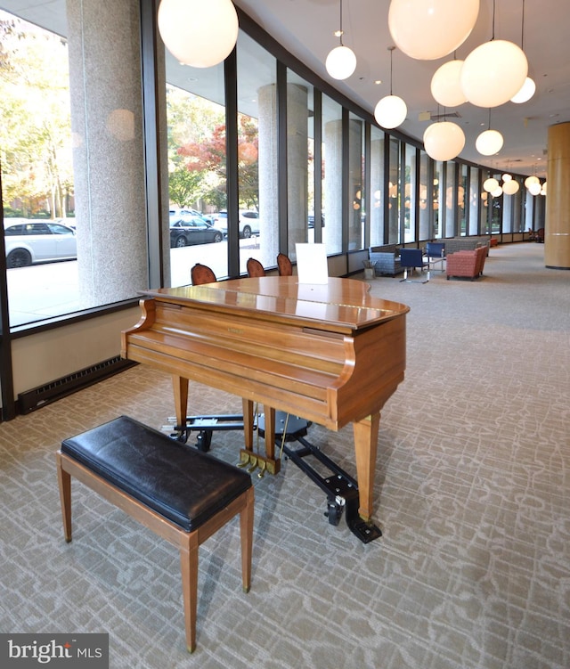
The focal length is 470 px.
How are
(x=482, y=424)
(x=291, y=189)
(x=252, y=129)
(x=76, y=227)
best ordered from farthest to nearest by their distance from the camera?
(x=291, y=189) > (x=252, y=129) > (x=76, y=227) > (x=482, y=424)

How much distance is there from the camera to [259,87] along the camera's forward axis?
289 inches

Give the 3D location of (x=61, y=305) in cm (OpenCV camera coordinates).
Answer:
(-200, -26, 422)

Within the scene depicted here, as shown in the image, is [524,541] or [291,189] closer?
[524,541]

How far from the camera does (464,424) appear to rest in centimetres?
346

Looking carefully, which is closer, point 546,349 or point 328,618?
point 328,618

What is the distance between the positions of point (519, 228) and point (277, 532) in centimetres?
3017

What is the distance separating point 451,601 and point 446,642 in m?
0.20

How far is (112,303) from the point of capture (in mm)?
4676

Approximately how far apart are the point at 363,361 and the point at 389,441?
1.43 meters

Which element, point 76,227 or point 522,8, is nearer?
point 76,227

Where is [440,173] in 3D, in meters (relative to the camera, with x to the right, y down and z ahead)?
(6.36, -6.59, 19.38)

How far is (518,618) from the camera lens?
69.6 inches

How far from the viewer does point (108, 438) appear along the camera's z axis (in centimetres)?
200

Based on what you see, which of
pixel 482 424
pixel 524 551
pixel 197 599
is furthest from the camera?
pixel 482 424

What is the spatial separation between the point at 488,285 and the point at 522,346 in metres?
5.69

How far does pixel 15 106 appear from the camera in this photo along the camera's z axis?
3564 millimetres

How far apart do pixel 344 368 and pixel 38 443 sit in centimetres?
231

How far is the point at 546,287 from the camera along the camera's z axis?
10312 millimetres

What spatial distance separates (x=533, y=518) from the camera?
7.75ft

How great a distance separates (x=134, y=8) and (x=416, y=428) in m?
4.64

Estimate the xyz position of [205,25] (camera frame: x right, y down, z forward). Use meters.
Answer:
(-0.44, -1.70, 2.61)

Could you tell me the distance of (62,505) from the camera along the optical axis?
212 cm
